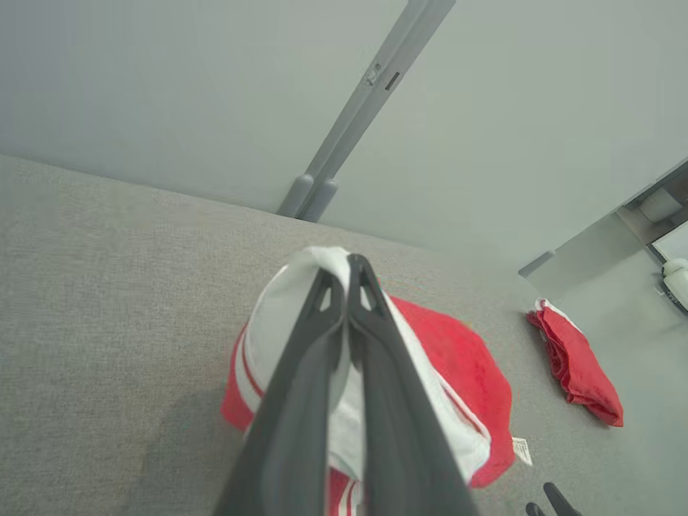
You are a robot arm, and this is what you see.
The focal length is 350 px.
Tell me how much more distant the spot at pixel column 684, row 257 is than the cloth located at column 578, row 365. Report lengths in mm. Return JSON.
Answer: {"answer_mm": 2567}
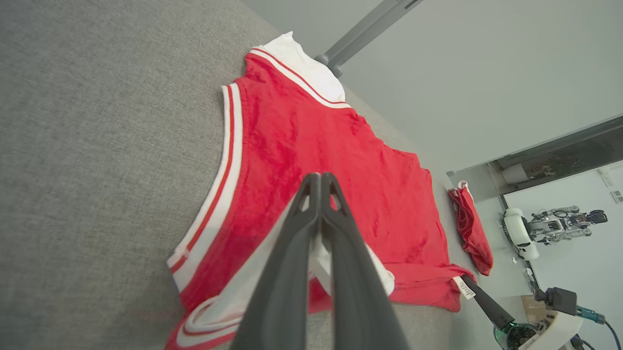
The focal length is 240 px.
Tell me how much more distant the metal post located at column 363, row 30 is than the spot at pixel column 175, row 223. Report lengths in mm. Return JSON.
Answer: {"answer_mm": 467}
